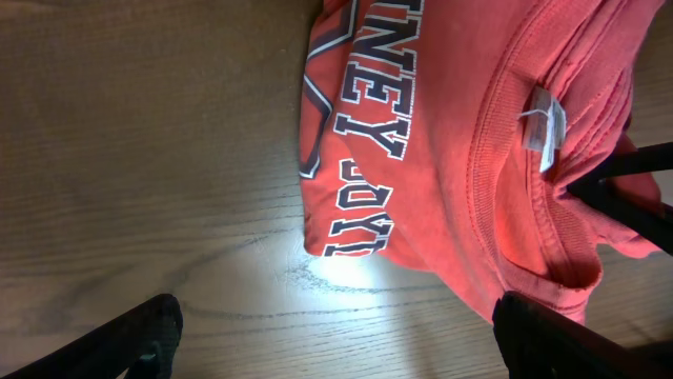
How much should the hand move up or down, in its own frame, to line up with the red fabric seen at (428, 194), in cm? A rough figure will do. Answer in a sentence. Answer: The gripper's vertical error to the red fabric seen at (428, 194), expressed in its own frame, is 2 cm down.
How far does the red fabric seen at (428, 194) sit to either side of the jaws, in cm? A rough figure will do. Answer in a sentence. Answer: The sideways correction needed to align the end effector with the red fabric seen at (428, 194) is 6 cm right.
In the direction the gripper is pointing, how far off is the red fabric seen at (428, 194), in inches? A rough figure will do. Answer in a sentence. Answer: In the pointing direction, the distance still to close between the jaws and the red fabric seen at (428, 194) is 5 in.
